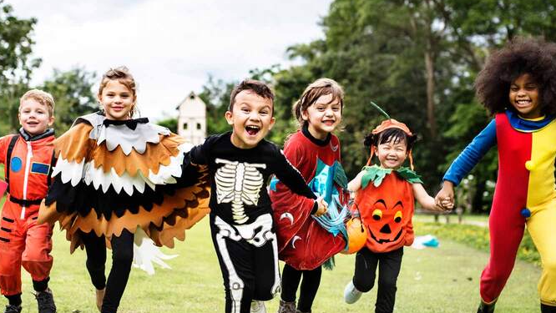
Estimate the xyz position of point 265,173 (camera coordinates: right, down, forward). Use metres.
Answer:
(-0.10, 0.13, 4.47)

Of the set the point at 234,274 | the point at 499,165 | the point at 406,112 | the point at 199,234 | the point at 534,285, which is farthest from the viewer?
the point at 406,112

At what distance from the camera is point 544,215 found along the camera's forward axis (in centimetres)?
485

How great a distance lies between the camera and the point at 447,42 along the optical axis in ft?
117

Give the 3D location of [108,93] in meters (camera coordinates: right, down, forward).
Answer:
(-1.46, -0.54, 4.99)

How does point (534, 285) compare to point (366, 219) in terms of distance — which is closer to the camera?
point (366, 219)

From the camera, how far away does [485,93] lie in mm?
5317

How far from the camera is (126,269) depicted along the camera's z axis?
4.84m

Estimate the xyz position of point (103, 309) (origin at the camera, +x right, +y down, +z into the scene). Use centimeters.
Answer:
(-143, 124, 479)

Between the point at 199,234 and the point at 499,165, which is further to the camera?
the point at 199,234

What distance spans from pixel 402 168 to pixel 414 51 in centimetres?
3321

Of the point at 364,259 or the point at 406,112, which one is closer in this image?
the point at 364,259

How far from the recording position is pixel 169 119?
189ft

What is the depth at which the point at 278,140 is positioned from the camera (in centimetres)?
3686

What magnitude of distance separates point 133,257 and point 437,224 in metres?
18.2

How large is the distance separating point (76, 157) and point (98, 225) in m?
0.64

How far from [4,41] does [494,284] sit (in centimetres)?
3081

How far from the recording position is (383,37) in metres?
39.1

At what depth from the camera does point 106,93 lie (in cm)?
498

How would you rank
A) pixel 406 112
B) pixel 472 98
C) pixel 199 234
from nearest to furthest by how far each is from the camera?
pixel 199 234
pixel 472 98
pixel 406 112

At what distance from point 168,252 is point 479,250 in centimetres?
749

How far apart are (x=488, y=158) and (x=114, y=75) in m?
30.9

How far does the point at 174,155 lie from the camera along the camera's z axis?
5112mm
